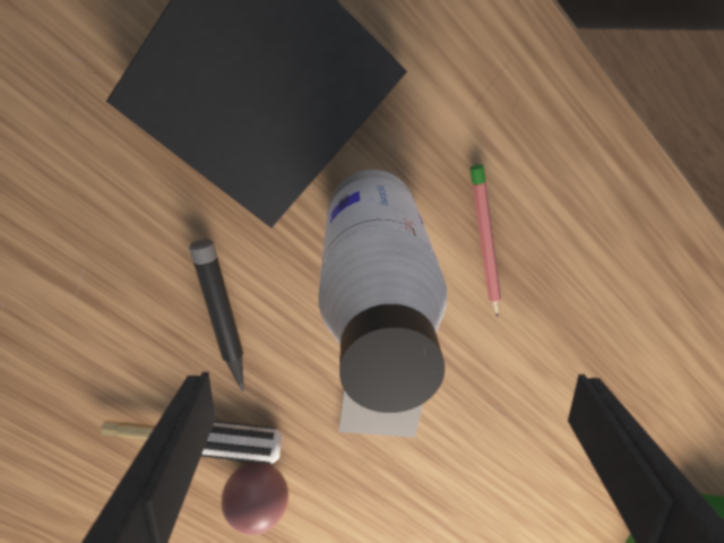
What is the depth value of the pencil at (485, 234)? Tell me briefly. Around 10.2in.
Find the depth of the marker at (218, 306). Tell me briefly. Estimated at 10.5in.
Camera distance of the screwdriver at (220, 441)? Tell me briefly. 11.9in, roughly.
